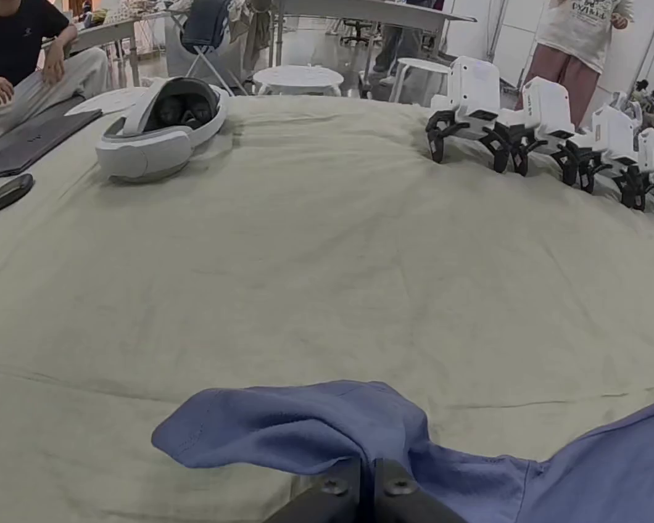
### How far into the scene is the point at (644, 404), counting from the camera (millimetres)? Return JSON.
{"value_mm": 218}

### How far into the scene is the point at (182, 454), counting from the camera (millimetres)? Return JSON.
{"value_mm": 156}

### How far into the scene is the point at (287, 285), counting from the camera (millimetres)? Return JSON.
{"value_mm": 315}

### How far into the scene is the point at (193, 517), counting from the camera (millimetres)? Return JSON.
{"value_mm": 162}

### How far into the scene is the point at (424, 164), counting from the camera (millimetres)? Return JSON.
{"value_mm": 545}

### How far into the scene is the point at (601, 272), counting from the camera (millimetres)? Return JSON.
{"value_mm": 368}

